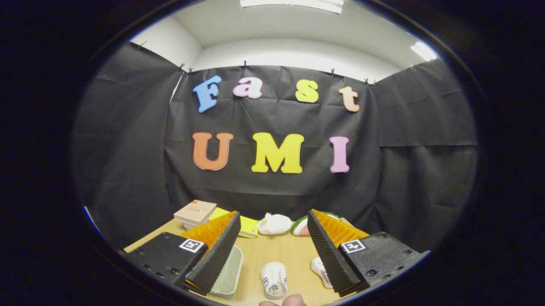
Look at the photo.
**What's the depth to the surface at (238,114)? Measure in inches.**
37.2

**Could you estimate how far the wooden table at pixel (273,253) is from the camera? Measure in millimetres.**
461

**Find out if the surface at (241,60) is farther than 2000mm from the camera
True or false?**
false

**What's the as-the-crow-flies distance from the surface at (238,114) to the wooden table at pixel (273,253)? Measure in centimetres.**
101.5

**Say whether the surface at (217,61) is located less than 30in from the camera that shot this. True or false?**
false

